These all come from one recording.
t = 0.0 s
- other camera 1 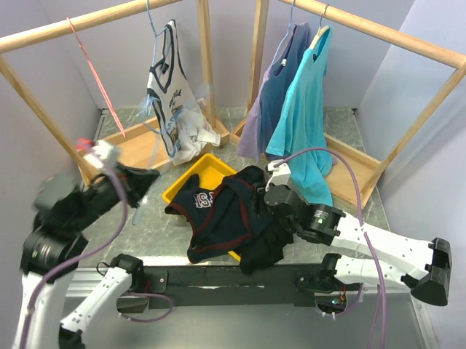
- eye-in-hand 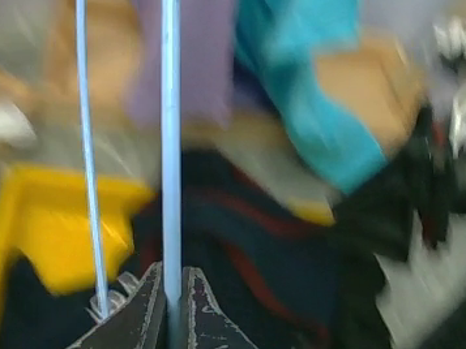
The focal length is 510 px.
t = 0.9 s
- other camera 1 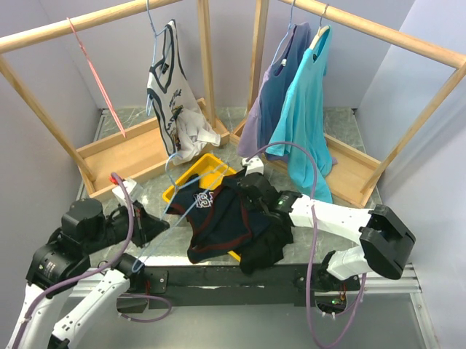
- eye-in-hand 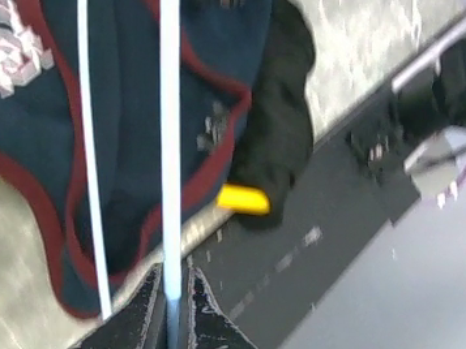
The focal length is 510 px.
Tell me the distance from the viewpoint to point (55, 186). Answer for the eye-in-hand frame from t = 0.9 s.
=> 32.0 cm
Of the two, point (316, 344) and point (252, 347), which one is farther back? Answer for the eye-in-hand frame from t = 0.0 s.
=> point (316, 344)
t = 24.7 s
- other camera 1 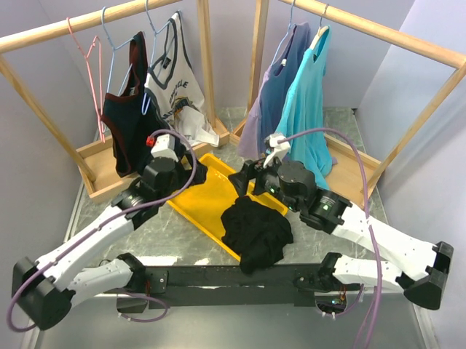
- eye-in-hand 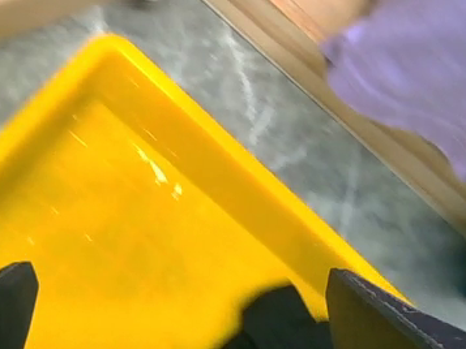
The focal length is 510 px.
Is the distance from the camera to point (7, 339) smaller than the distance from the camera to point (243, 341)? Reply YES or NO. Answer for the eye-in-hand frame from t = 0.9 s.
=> NO
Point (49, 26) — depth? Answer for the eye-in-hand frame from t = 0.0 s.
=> 80.3 cm
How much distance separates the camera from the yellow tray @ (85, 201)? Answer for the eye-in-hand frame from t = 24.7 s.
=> 33.8 cm
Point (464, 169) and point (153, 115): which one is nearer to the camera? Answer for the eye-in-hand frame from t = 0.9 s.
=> point (153, 115)
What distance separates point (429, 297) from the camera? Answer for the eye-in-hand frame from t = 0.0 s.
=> 66.9 cm
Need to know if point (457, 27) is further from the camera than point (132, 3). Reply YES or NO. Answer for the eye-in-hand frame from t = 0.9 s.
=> YES
